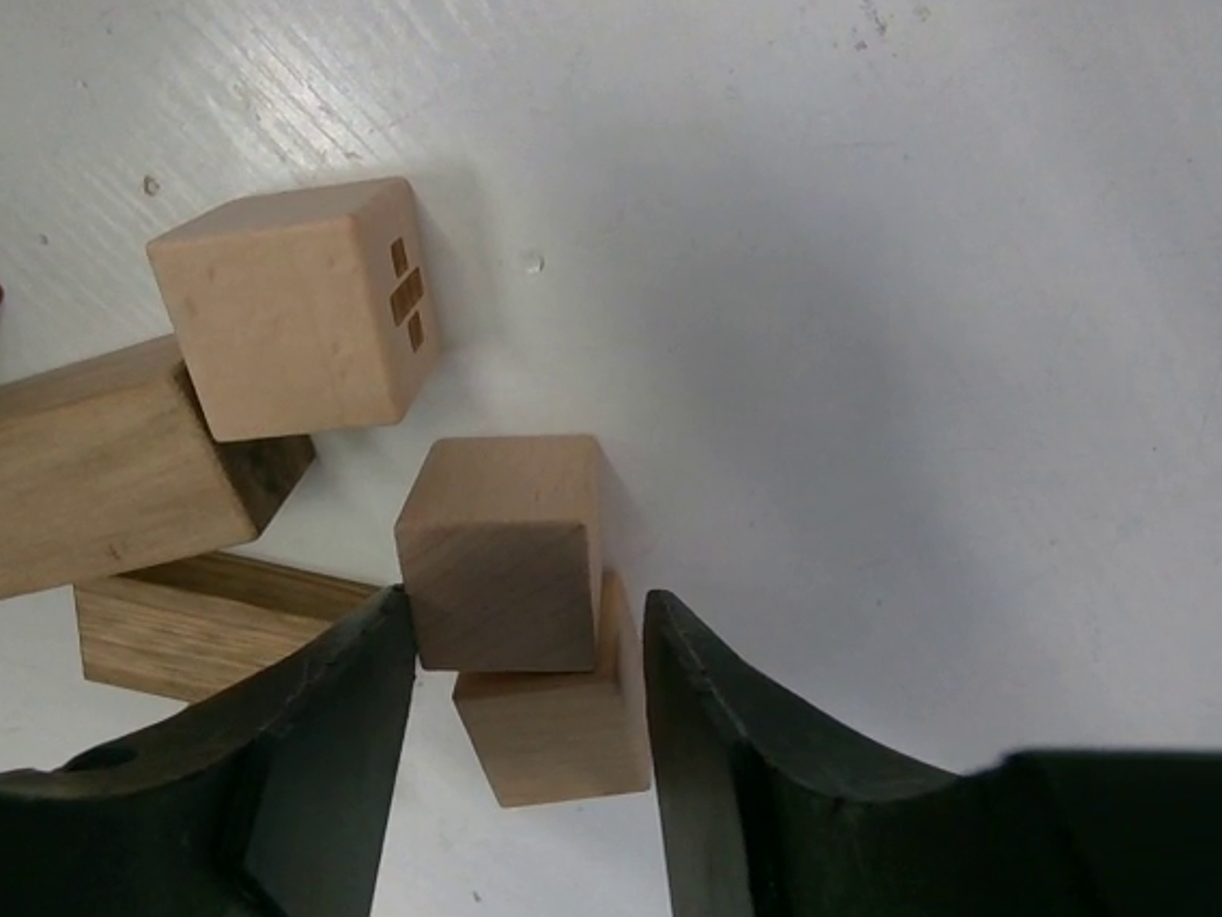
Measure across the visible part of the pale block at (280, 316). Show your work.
True size ~ 3.8 cm
Endpoints: (177, 334), (430, 292)
Size in the image = sqrt((430 - 177)**2 + (334 - 292)**2) = 256 px
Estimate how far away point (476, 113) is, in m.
0.127
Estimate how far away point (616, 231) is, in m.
0.134
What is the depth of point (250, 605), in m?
0.161
